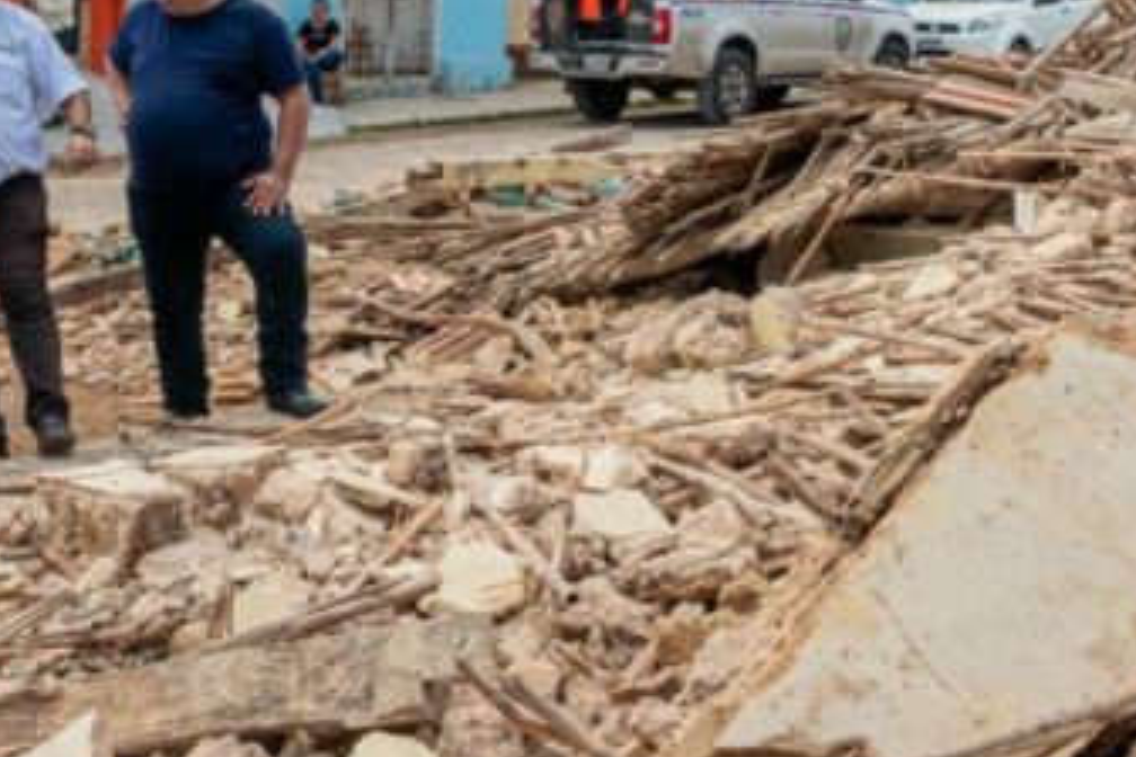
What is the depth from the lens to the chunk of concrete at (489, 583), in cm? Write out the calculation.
Edges: (436, 582), (532, 582)
Physical size across the view ~ 20.0 cm
Apparent size = 532 - 436 = 96 px
Focal length ~ 2300 px
Depth = focal length * physical size / apparent size = 2300 * 20.0 / 96 = 479.2 cm
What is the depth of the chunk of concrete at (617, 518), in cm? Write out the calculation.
Edges: (573, 522), (665, 515)
Physical size across the view ~ 20.5 cm
Apparent size = sqrt((665 - 573)**2 + (522 - 515)**2) = 92 px
Depth = focal length * physical size / apparent size = 2300 * 20.5 / 92 = 512.5 cm
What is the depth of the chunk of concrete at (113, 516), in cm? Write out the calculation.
Edges: (33, 510), (191, 510)
Physical size across the view ~ 35.7 cm
Apparent size = 191 - 33 = 158 px
Depth = focal length * physical size / apparent size = 2300 * 35.7 / 158 = 519.7 cm
